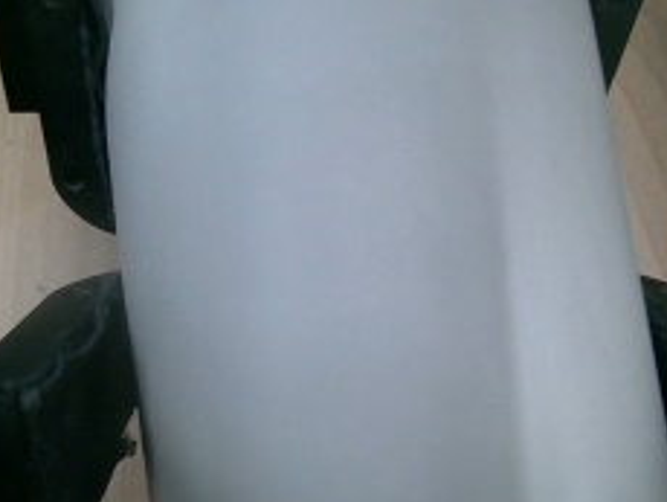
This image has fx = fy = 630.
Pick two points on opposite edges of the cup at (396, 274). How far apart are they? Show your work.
Actual size ≈ 5.8 cm
Edges: (128, 306), (630, 247)
Size in the image = sqrt((630 - 128)^2 + (306 - 247)^2) = 505 px
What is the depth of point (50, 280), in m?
0.183
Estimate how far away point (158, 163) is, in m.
0.068
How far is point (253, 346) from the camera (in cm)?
6.3
